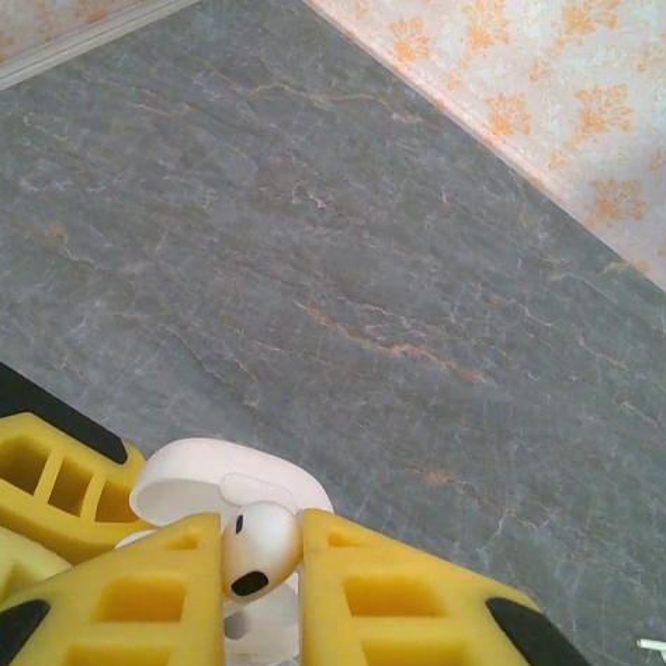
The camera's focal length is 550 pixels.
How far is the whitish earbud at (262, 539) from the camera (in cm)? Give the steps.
True size ~ 1.4 cm
Endpoints: (262, 502), (262, 596)
Size in pixels = 596 - 502 = 94 px
Depth = focal length * true size / size in pixels = 550 * 1.4 / 94 = 8.2 cm
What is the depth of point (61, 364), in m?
0.429
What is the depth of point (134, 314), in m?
0.458
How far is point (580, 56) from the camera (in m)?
0.511
